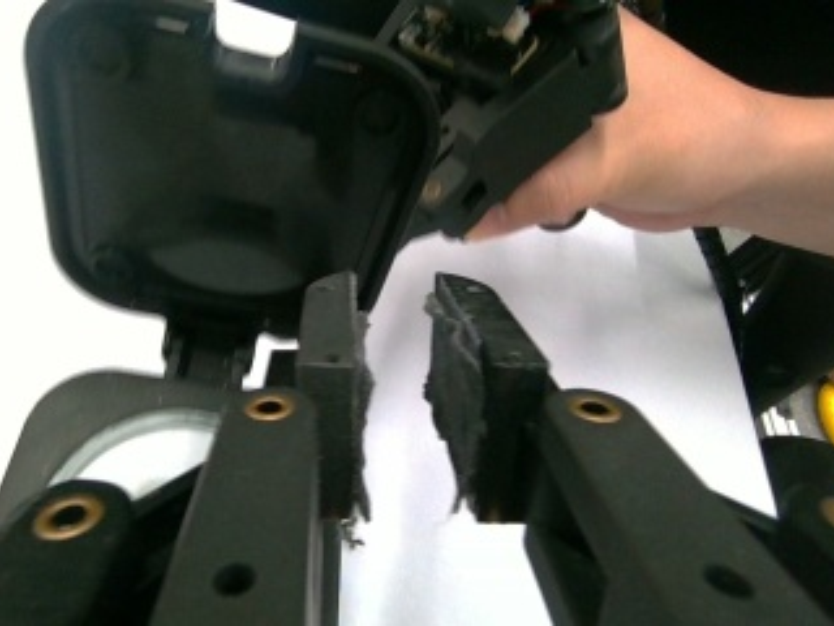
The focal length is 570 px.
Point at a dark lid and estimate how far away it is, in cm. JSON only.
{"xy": [233, 163], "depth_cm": 10.9}
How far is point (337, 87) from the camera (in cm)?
10.0
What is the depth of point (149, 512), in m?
0.064
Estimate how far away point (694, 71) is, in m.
0.173
